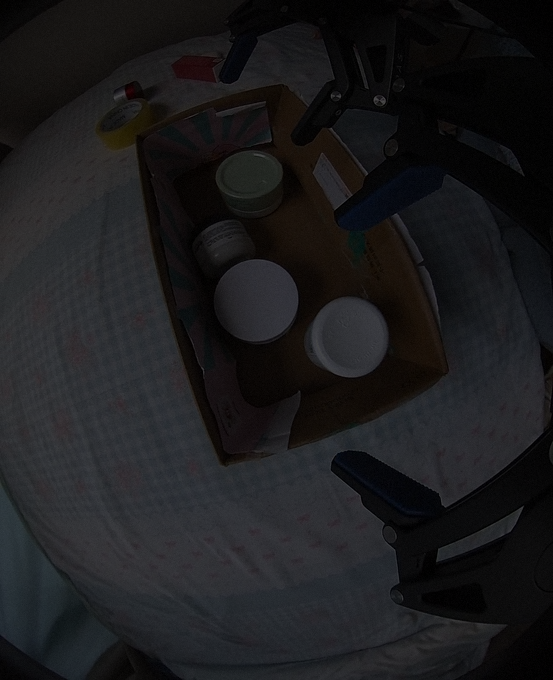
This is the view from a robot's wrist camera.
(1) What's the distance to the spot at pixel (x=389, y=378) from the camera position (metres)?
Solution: 0.191
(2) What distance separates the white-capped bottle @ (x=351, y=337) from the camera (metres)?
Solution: 0.151
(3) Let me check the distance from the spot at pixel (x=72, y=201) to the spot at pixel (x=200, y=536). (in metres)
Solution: 0.515
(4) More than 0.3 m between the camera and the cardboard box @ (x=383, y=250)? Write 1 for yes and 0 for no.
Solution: 0
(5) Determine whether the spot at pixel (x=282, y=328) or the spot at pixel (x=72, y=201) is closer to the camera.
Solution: spot at pixel (x=282, y=328)
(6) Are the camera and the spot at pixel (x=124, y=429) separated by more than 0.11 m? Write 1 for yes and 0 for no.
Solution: 1
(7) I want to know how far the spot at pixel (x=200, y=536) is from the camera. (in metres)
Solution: 0.254
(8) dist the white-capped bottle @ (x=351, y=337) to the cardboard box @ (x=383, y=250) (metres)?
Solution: 0.087
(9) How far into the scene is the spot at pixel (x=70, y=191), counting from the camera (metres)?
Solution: 0.289
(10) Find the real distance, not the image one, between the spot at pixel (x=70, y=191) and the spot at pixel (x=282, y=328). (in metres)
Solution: 0.409
